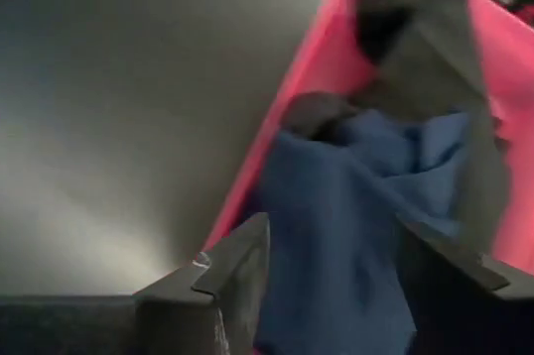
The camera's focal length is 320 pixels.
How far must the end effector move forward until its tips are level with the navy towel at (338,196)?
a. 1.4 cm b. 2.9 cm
b
